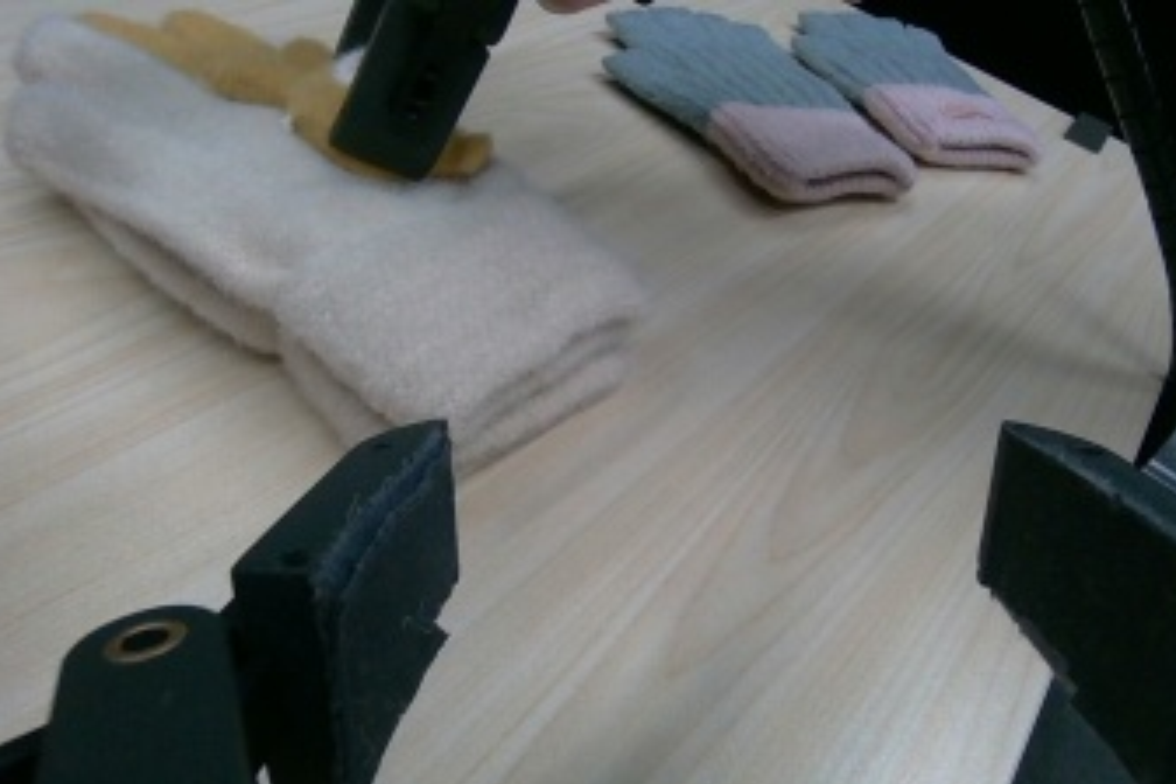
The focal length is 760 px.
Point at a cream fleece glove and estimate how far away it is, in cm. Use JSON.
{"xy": [351, 264], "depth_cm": 17.0}
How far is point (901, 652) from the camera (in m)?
0.18
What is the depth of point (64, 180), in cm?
18.6
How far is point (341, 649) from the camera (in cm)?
6.7
